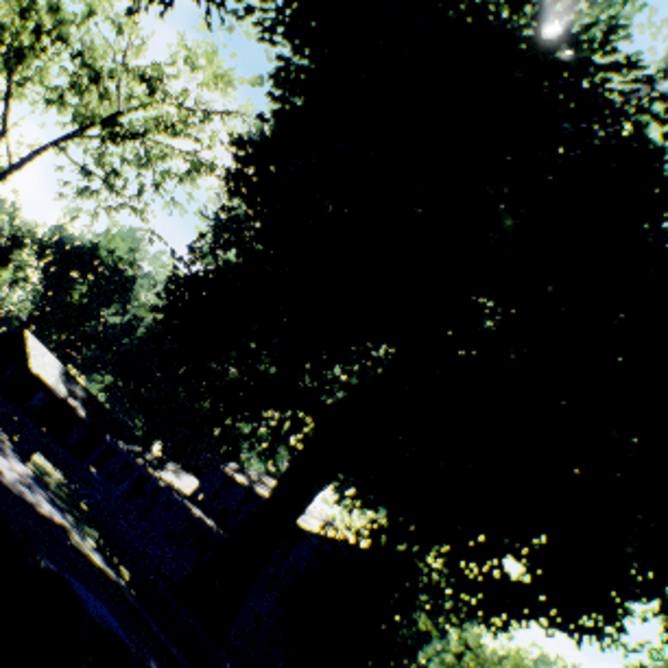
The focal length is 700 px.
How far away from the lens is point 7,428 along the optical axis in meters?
42.9

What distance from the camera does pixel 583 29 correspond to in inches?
807

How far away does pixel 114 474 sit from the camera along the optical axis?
176 ft

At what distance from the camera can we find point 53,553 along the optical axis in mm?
23078

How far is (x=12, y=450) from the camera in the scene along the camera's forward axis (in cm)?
3814

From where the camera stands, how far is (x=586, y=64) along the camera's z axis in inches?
821

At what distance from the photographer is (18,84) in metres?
36.0

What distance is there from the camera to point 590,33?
21244mm
